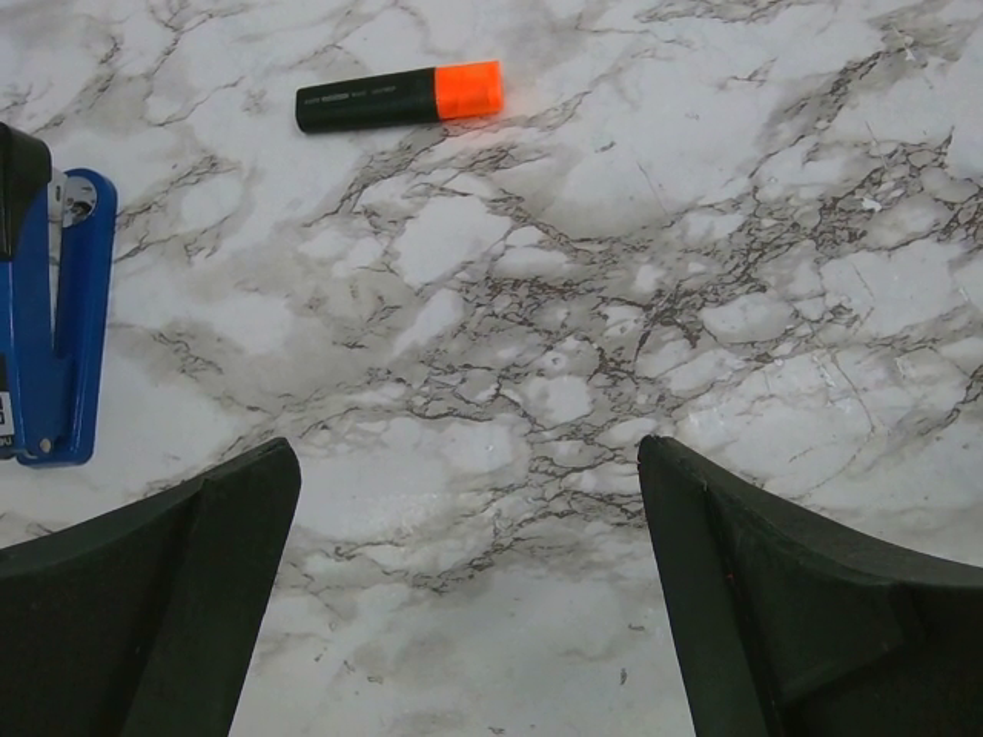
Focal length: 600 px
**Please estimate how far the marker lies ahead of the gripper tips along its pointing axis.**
Close to 8.4 inches.

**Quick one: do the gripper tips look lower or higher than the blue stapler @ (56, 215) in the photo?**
The gripper tips are lower in the photo.

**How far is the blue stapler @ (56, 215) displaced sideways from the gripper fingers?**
Maybe 7.9 inches to the left.

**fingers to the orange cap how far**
It's 8.5 inches.

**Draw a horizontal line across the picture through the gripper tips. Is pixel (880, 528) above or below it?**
In the picture, pixel (880, 528) is below the gripper tips.

